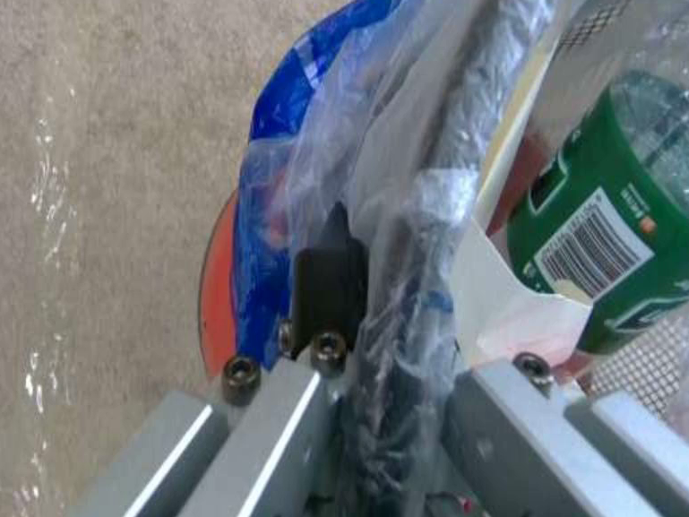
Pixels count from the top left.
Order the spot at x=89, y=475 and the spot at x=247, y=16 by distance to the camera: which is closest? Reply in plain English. The spot at x=89, y=475 is the nearer one.
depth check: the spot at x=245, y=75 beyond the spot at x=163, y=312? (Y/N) Y
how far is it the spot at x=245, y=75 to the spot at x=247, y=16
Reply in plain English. My estimate is 70 mm.
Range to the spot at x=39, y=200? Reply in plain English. Looks like 376 mm.
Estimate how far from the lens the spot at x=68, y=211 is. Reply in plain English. It's roughly 386 mm from the lens.
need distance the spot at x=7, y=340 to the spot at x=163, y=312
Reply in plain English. Close to 125 mm.
